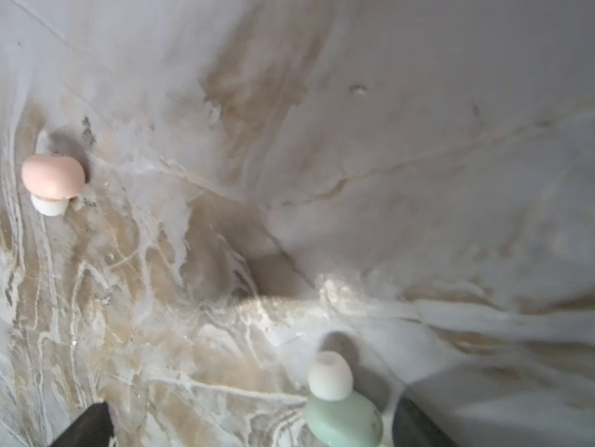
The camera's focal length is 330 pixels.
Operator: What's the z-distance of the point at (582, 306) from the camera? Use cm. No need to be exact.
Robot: 8 centimetres
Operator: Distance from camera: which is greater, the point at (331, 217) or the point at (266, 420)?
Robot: the point at (266, 420)
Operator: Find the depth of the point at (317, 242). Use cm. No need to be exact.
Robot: 9 centimetres
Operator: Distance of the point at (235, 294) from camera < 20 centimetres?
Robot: yes
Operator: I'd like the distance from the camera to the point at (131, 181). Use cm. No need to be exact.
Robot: 10 centimetres
